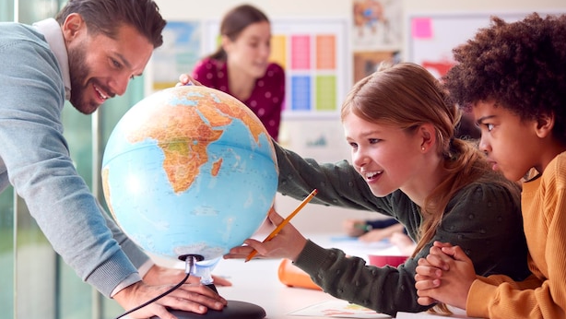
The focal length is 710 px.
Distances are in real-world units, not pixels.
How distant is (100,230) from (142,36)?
769mm

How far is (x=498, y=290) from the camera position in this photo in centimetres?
118

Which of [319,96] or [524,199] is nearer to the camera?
[524,199]

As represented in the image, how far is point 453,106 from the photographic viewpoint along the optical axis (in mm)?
1470

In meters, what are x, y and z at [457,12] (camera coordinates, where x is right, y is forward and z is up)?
(1.11, 4.52, 0.93)

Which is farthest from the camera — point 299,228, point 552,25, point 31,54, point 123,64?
point 299,228

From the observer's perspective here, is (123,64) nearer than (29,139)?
No

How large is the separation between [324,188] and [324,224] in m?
2.67

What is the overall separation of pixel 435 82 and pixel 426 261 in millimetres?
386

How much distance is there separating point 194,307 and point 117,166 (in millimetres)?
288

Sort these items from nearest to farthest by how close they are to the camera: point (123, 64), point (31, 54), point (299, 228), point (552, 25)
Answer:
point (552, 25), point (31, 54), point (123, 64), point (299, 228)

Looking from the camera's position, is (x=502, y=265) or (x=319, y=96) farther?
(x=319, y=96)

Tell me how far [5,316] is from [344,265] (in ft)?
6.81

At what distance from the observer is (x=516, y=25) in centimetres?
124

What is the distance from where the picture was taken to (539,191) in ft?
3.77

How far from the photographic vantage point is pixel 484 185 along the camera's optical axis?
4.47 ft

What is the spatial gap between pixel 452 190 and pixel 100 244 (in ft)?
2.25

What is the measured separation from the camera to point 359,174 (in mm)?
1637

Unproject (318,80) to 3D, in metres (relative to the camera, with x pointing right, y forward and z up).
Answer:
(0.23, 4.59, 0.51)

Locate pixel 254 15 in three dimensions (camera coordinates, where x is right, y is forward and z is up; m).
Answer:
(-0.14, 3.61, 0.73)

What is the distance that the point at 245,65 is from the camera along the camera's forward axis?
3.61 meters

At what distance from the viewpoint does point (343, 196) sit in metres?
1.64

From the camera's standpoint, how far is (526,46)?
1.20m
